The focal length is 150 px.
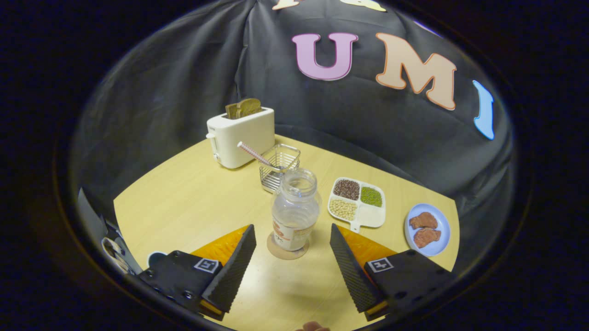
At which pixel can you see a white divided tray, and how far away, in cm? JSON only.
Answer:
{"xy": [357, 203], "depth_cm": 34.5}

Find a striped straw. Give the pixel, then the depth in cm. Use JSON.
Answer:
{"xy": [254, 154], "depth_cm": 30.3}

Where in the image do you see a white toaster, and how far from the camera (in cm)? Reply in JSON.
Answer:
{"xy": [239, 136], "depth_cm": 39.4}

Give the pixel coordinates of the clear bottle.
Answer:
(294,210)

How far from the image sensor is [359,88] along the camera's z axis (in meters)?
0.493

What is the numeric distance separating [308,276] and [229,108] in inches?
21.18

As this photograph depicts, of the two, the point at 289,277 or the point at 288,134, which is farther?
the point at 288,134

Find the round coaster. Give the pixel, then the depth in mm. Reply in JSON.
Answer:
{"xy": [288, 254], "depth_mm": 248}

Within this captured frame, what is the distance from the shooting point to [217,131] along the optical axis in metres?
0.354

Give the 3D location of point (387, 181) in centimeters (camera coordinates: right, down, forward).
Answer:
(29.4, 3.9, 43.2)

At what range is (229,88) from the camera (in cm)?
75.7

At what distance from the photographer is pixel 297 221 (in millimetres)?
162

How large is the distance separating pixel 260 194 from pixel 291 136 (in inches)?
22.03

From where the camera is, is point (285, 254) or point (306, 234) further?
point (285, 254)

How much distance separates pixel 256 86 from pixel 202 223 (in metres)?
0.870

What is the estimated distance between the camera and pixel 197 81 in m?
0.565

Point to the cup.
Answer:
[155,257]

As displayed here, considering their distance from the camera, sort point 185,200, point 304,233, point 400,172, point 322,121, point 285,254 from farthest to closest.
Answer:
point 322,121
point 400,172
point 185,200
point 285,254
point 304,233

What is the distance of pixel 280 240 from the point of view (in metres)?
0.216

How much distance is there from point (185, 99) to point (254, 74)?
0.451 m

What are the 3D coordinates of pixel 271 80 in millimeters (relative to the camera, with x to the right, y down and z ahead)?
(-149, -587, 689)

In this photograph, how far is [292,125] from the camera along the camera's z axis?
0.797 metres

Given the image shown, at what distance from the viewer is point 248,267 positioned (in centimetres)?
22.1
